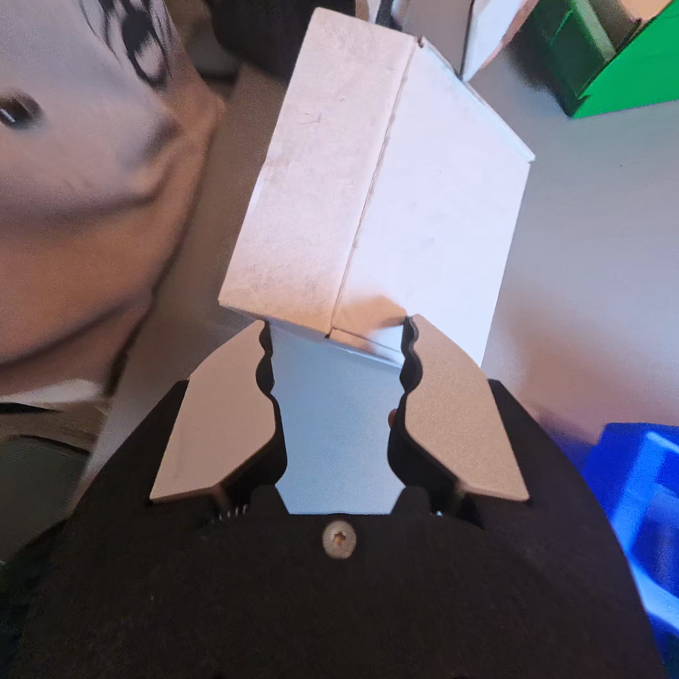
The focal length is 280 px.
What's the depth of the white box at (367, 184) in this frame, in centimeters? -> 13.3
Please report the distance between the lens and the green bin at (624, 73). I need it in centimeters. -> 22.1
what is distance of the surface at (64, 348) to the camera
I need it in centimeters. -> 20.1
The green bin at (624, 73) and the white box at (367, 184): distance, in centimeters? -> 26.3
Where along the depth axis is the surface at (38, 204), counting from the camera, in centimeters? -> 17.8
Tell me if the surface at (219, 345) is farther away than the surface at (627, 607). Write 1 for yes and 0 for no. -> 1
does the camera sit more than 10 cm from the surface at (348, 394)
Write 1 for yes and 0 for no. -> 1
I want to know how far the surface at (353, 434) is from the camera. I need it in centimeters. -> 21.0
